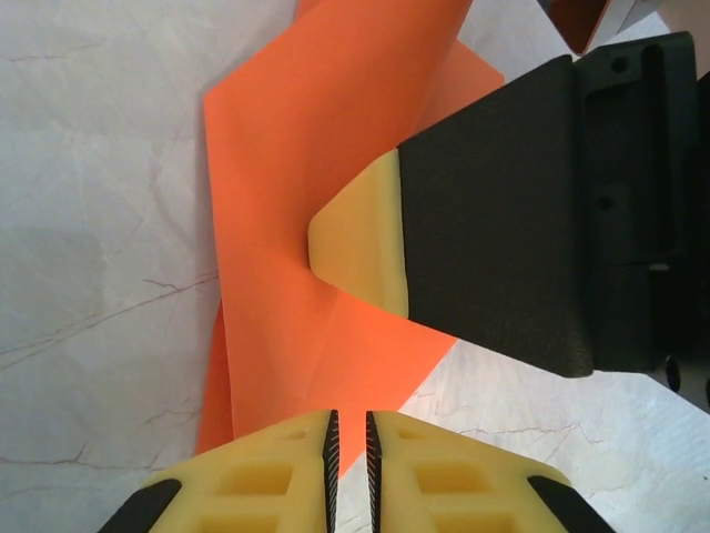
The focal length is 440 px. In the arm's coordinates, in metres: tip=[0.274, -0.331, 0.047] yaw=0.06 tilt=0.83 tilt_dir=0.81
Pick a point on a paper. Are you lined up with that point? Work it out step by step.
Paper: at (301, 156)
Spot straight below the gripper: (284, 407)
Offset right in the picture ≈ 0.003 m
Offset up in the picture ≈ 0.068 m
Picture right, in the arm's axes = (cos(yaw), sin(yaw)) = (cos(0.06), sin(0.06)) = (0.998, 0.060)
Picture up, in the arm's axes = (-sin(yaw), cos(yaw)) = (-0.060, 0.998)
Move = offset right × picture right + offset up × picture up = 0.003 × (0.998, 0.060) + 0.068 × (-0.060, 0.998) = (-0.001, 0.068) m
Goal = tip + move = (0.274, -0.331) + (-0.001, 0.068) = (0.273, -0.263) m
Length of the move = √((-0.001)² + 0.068²) = 0.068 m
Lined up (within 0.02 m)? 0.068 ≥ 0.02, so no
